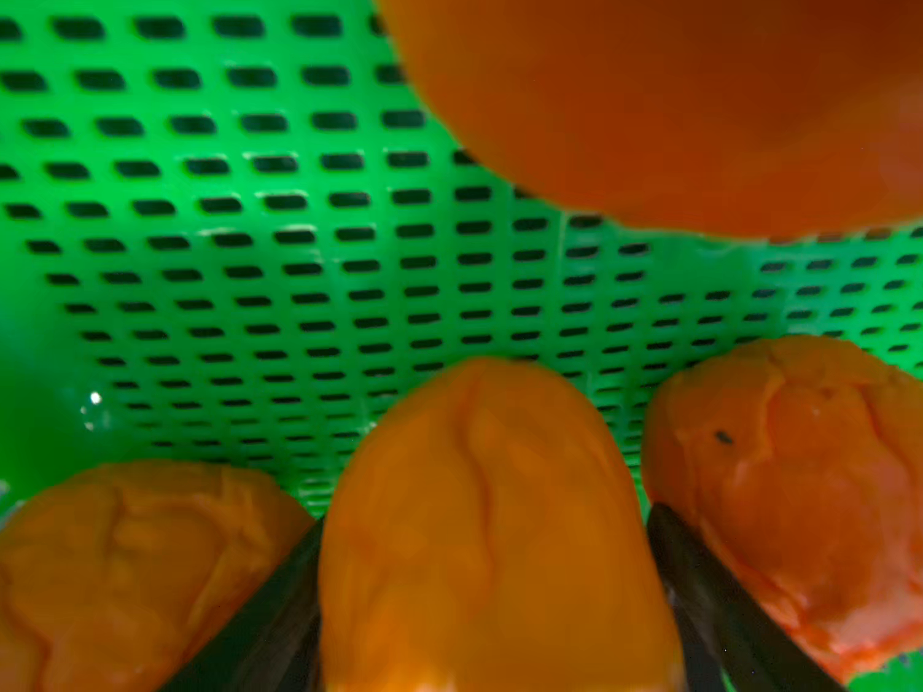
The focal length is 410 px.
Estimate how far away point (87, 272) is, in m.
0.08
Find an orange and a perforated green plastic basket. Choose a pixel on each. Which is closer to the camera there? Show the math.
Orange: at (488, 578), depth: about 6.2 cm
Perforated green plastic basket: at (206, 243), depth: about 8.4 cm
Depths: 6.2 < 8.4
Closer to the camera: orange
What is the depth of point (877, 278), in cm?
10.3
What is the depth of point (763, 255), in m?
0.10
